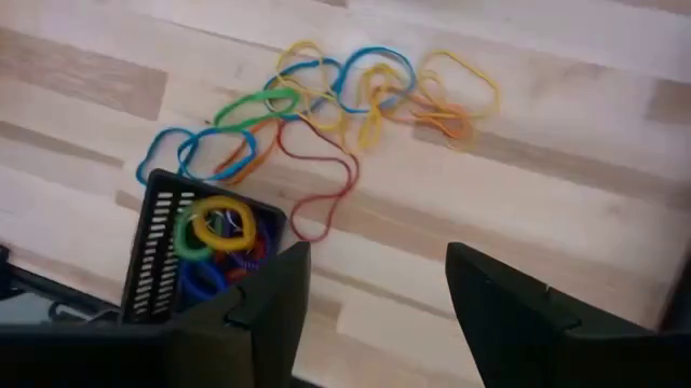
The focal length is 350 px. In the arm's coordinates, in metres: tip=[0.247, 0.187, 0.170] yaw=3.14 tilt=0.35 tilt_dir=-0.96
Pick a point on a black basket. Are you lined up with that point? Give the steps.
Black basket: pixel (152, 289)
Spot straight below the gripper: (404, 202)
Gap right in the picture ≈ -0.210 m
Gap up in the picture ≈ -0.076 m
Picture right, in the arm's axes = (cos(yaw), sin(yaw)) = (cos(3.14), sin(3.14)) = (-1.000, 0.002)
Picture up, in the arm's axes = (-sin(yaw), cos(yaw)) = (-0.002, -1.000)
Move = gap right * picture right + gap up * picture up = -0.210 * (-1.000, 0.002) + (-0.076) * (-0.002, -1.000) = (0.210, 0.076) m
Goal = tip + move = (0.247, 0.187) + (0.210, 0.076) = (0.457, 0.263) m
Length of the move = sqrt(0.210^2 + 0.076^2) = 0.223 m
Lined up (within 0.02 m)? 0.223 >= 0.02, so no
